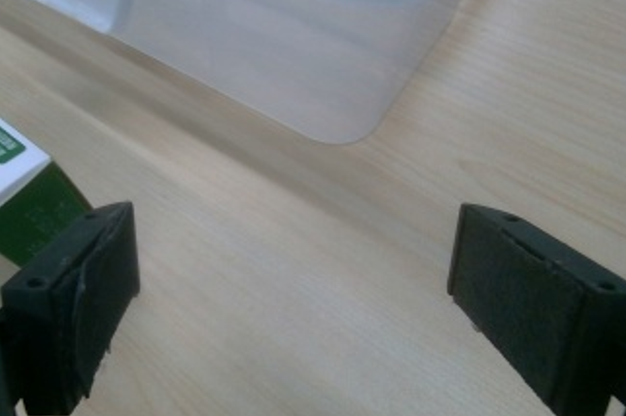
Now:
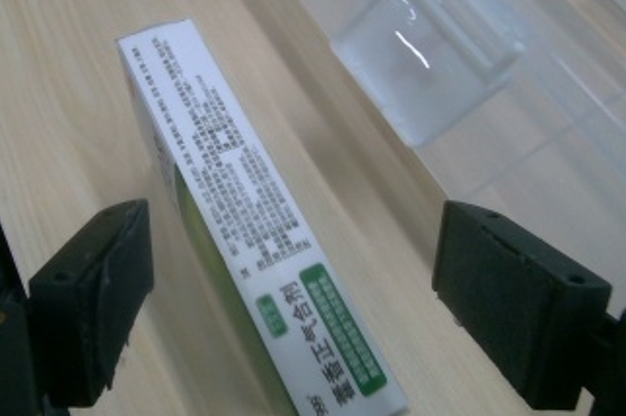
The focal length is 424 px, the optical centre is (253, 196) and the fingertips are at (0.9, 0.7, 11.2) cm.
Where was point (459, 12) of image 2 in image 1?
out of view
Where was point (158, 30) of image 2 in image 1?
out of view
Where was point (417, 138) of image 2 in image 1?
[108, 23]
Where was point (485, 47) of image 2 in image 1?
out of view
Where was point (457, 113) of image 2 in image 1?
out of view
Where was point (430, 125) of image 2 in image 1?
[113, 7]
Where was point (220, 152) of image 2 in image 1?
out of view
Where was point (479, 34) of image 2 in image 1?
out of view
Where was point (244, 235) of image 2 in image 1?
out of view
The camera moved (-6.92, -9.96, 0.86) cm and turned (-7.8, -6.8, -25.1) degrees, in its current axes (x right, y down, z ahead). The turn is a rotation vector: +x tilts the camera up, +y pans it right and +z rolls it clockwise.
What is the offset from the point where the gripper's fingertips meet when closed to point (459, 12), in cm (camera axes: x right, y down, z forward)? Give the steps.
Match in image 1: out of view, so can't triangulate
Depth by eye ≈ 16.2 cm
Right of the camera = (x - centre x) * depth / focal length = (459 - 253) * 16.2 / 424 = 7.9 cm
Down from the camera = (y - centre y) * depth / focal length = (12 - 196) * 16.2 / 424 = -7.0 cm
From the fingertips = (right, down, depth) - fingertips = (7.9, -7.0, 16.2) - (0.9, 0.7, 11.2) = (7.0, -7.7, 5.0) cm
Between the fingers? no
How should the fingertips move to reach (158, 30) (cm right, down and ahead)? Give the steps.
Match in image 1: out of view, so can't triangulate
Depth by eye ≈ 14.4 cm
Right of the camera = (x - centre x) * depth / focal length = (158 - 253) * 14.4 / 424 = -3.2 cm
Down from the camera = (y - centre y) * depth / focal length = (30 - 196) * 14.4 / 424 = -5.6 cm
From the fingertips = (right, down, depth) - fingertips = (-3.2, -5.6, 14.4) - (0.9, 0.7, 11.2) = (-4.1, -6.3, 3.2) cm
Between the fingers? no
